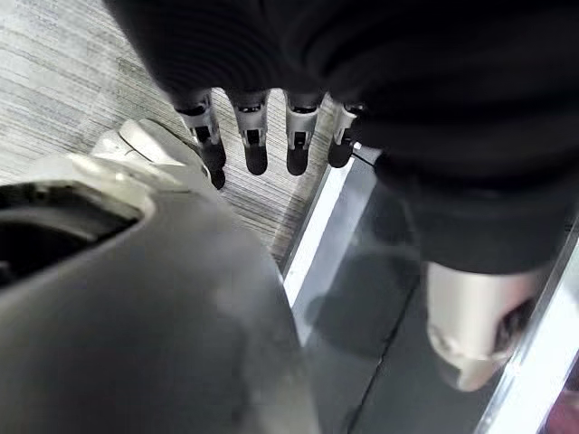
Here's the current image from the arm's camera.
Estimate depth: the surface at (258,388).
9.6 centimeters
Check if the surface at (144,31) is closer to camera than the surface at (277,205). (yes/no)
Yes
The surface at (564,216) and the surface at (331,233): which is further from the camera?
The surface at (331,233)
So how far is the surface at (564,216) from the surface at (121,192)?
15.1 centimeters
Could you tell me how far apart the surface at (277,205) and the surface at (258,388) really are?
64.0 centimeters
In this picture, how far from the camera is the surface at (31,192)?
11.2 centimeters
